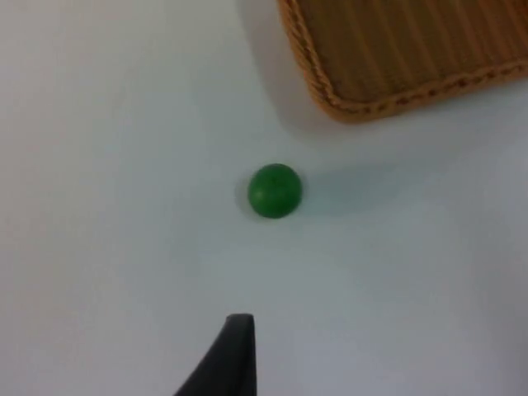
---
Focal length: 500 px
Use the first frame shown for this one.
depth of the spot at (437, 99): 16 in
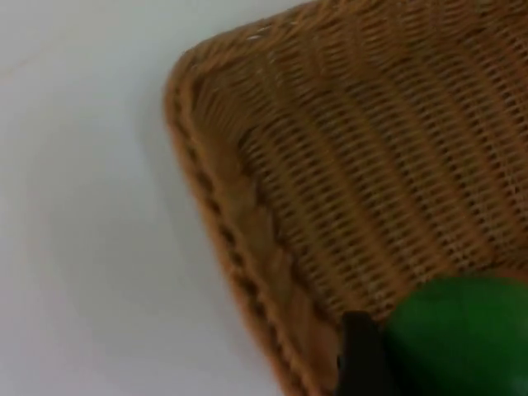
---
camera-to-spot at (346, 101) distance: 12 in
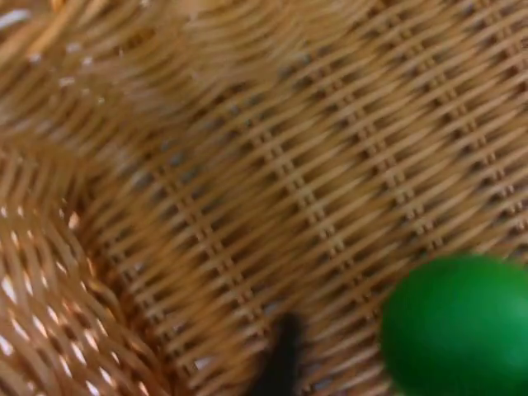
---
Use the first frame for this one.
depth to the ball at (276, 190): 15 in
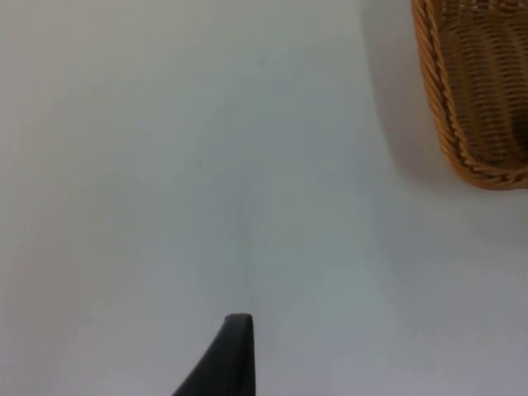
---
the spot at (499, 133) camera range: 16 in
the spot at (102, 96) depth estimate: 17 in
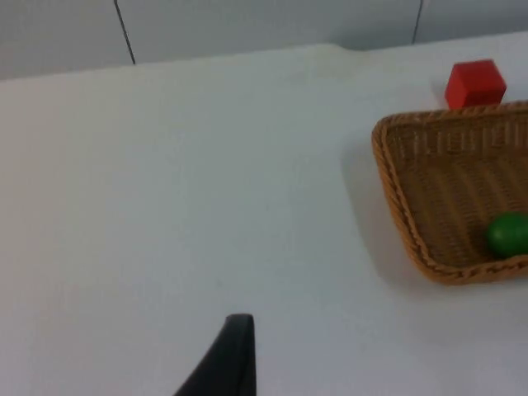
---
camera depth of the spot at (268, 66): 28 in
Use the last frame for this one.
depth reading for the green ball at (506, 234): 18 in
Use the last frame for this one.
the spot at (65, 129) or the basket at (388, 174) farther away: The spot at (65, 129)
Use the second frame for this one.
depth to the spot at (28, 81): 12 in
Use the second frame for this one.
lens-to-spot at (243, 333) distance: 11 in
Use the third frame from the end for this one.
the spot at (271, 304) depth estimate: 6 in
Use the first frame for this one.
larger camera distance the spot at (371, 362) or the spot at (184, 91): The spot at (184, 91)
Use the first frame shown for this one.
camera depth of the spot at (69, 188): 16 in
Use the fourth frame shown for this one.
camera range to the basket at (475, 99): 16 in
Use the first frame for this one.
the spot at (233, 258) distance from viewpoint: 16 in
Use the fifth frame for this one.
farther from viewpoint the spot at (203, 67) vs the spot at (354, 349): The spot at (203, 67)
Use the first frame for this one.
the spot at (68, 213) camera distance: 16 in
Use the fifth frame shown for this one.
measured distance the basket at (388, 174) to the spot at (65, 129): 16 in
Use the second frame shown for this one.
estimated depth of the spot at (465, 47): 12 in
